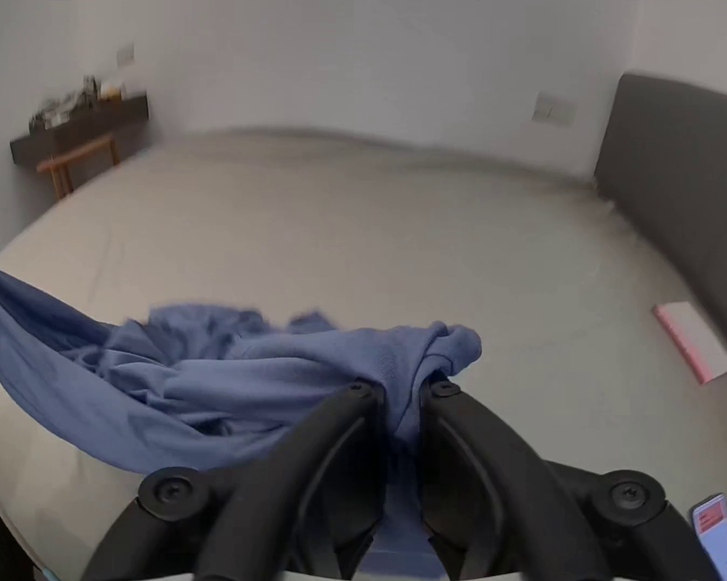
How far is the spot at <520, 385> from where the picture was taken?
It's about 14.7in away.
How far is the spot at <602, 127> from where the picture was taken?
It's about 34.4in away.
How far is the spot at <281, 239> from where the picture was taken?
It's about 24.2in away.
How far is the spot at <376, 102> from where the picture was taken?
It's about 41.4in away.
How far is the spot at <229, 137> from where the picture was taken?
It's about 46.4in away.
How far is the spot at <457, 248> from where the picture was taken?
It's about 24.1in away.
